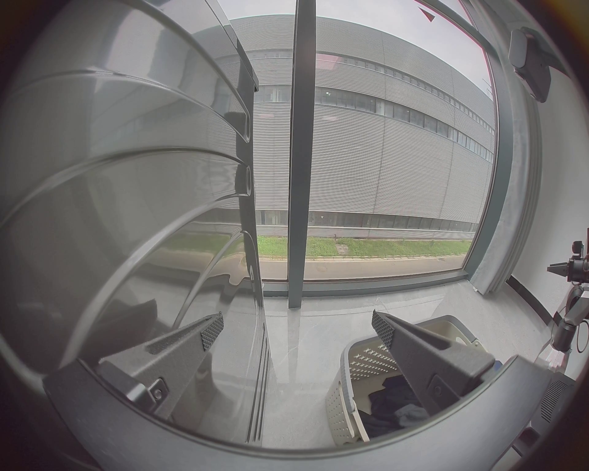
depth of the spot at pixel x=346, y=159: 25 inches
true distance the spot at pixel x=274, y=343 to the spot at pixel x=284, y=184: 26 inches
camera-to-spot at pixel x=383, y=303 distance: 31 inches
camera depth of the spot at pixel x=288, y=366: 20 inches
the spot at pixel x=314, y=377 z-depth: 18 inches
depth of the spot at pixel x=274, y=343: 23 inches
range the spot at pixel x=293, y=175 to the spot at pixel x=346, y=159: 12 inches
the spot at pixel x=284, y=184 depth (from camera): 25 inches
